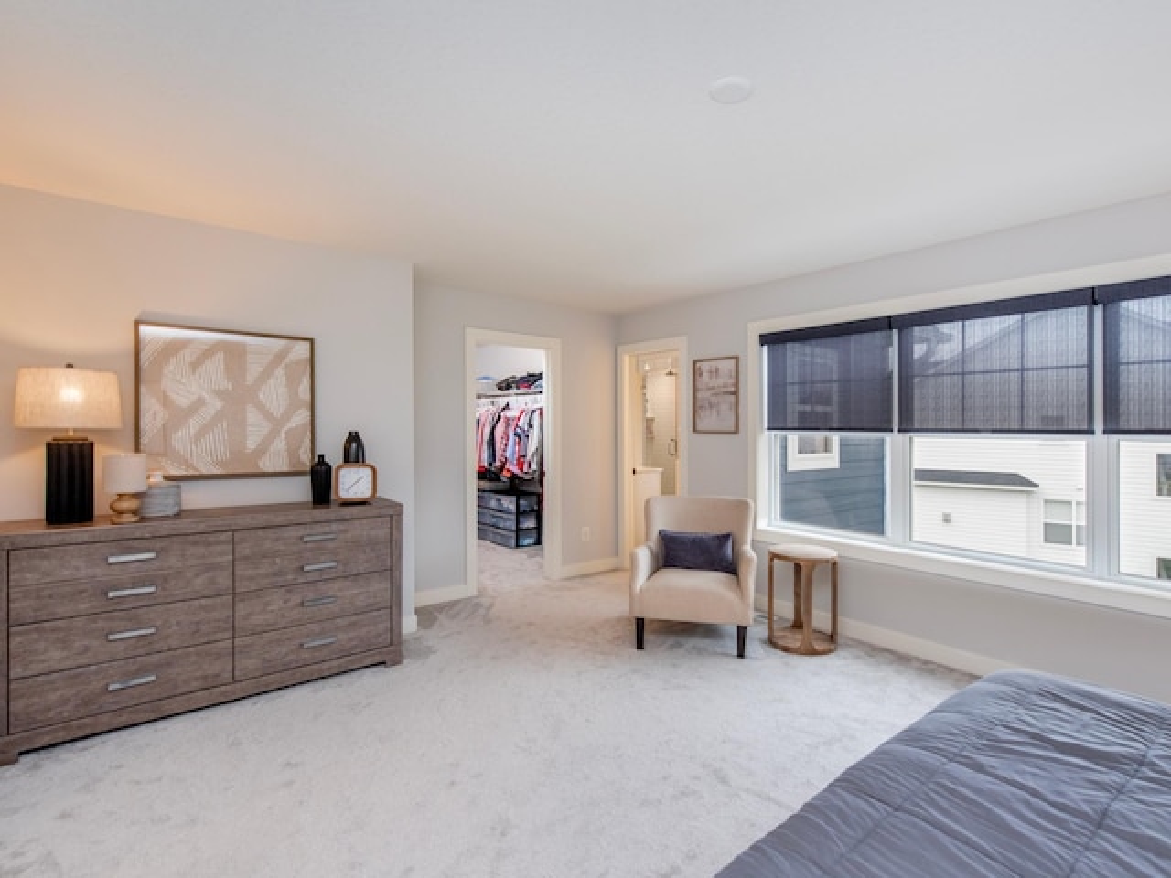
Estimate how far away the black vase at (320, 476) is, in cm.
333.8
